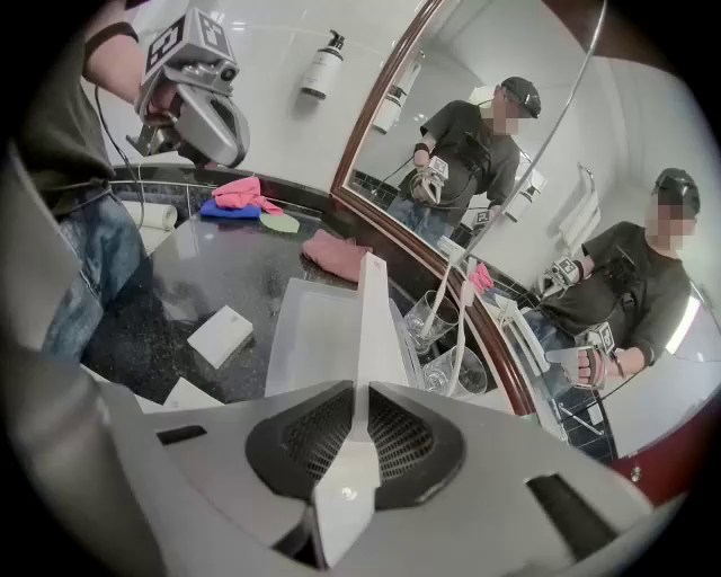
The range from the camera to the spot at pixel column 443, row 367 is 24 centimetres.
The range from the camera to the long thin white packet at column 368, row 316 is 14 centimetres.
The range from the camera to the translucent white tray at column 295, row 338 is 19 centimetres.
The range from the camera to the spot at pixel column 231, row 210 is 35 centimetres.
